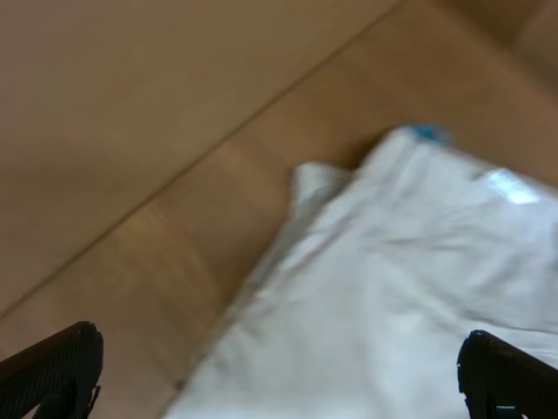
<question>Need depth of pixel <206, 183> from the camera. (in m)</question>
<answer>0.353 metres</answer>
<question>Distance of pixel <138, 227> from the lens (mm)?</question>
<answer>338 millimetres</answer>
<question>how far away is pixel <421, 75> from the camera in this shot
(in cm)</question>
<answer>39.4 centimetres</answer>
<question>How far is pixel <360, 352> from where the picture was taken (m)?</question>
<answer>0.266 metres</answer>
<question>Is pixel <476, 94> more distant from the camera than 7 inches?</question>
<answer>yes</answer>
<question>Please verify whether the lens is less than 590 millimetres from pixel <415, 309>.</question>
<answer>yes</answer>
